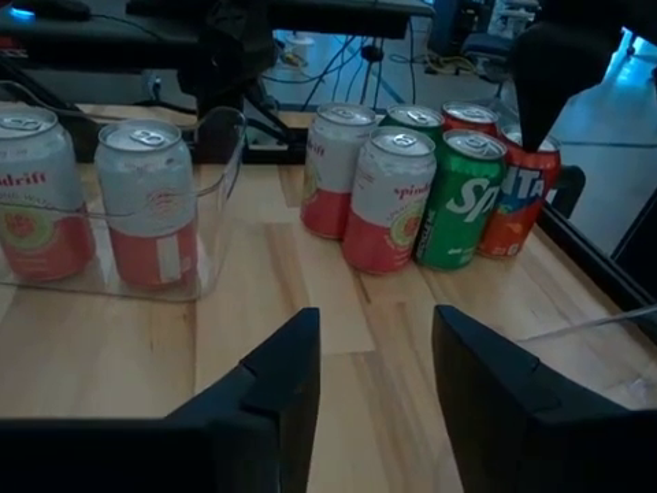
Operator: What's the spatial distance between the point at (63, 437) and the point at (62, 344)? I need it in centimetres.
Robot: 33.0 centimeters.
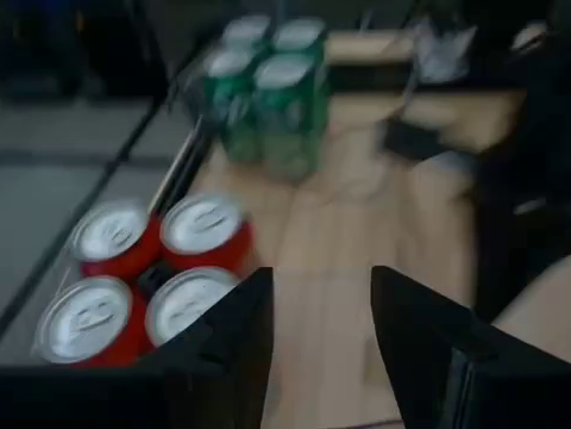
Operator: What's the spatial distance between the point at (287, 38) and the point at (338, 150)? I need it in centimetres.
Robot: 13.9 centimeters.
